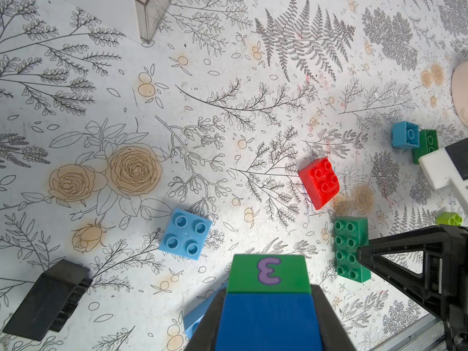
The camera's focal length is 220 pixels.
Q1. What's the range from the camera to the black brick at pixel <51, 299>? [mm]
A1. That's 128 millimetres.

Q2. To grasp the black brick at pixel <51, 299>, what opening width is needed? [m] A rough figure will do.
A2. Something like 0.03 metres.

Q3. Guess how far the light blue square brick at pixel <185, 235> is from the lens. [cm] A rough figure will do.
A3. The depth is 17 centimetres.

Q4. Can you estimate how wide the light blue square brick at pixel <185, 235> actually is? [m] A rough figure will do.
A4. Approximately 0.03 metres.

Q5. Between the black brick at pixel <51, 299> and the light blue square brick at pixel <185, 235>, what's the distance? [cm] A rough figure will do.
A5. It comes to 8 centimetres.

